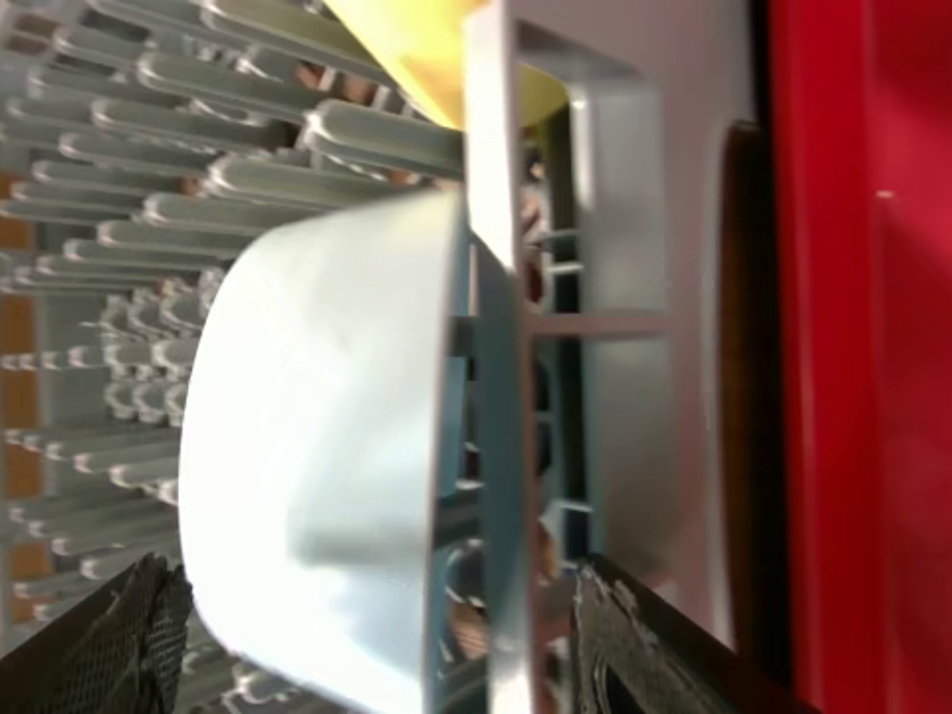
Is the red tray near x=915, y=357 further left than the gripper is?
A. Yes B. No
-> B.
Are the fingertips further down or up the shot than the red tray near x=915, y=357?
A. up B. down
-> B.
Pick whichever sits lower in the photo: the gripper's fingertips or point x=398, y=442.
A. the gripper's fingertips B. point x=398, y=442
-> A.
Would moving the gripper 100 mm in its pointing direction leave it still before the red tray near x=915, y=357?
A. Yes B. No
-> B.
